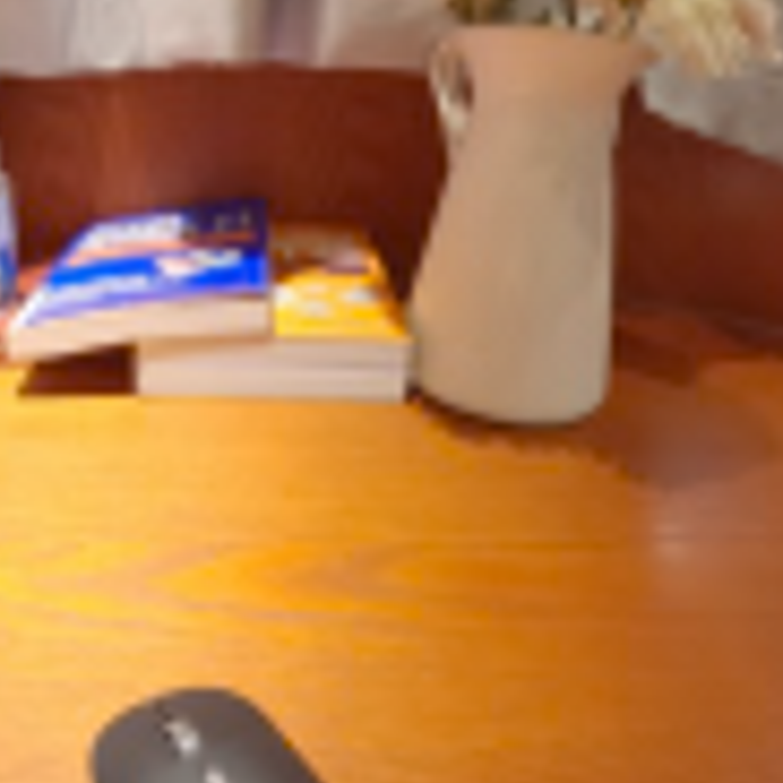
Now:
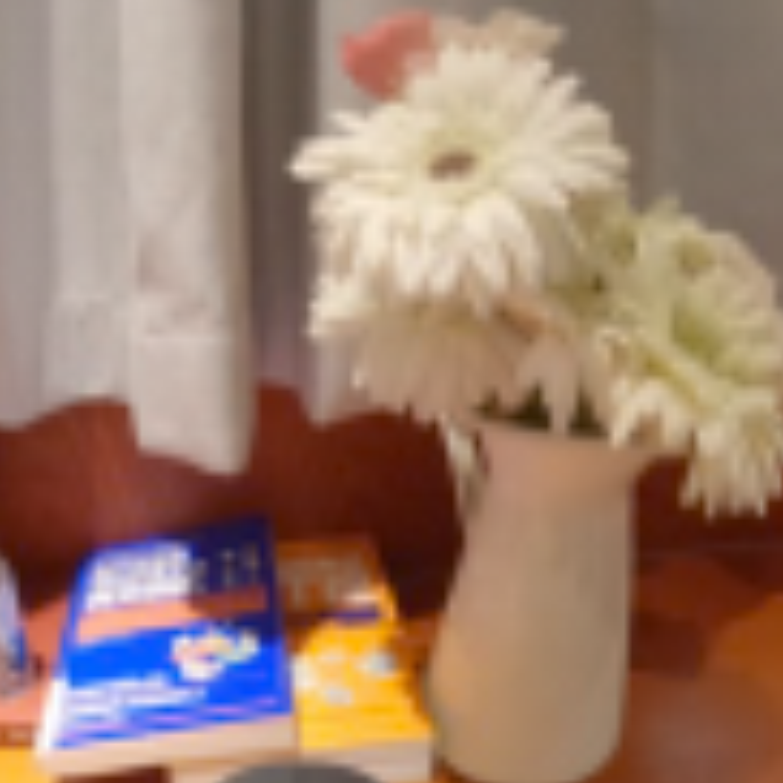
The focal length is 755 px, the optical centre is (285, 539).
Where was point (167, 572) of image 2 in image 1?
[161, 227]
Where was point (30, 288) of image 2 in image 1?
out of view
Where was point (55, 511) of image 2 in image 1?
[62, 183]
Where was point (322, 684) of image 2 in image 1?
[302, 302]
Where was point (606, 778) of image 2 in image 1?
[590, 425]
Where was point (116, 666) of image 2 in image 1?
[99, 274]
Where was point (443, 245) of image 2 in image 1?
out of view
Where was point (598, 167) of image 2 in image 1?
out of view
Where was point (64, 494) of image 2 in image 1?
[72, 166]
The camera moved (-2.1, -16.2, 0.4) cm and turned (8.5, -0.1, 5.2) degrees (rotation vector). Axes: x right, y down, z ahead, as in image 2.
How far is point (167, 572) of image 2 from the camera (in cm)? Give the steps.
Same point in image 1: (161, 227)
Lens distortion: too large to triangulate
Depth by eye ≈ 52.6 cm
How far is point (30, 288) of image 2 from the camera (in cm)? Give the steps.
Same point in image 1: out of view, so can't triangulate
Depth by eye ≈ 43.5 cm
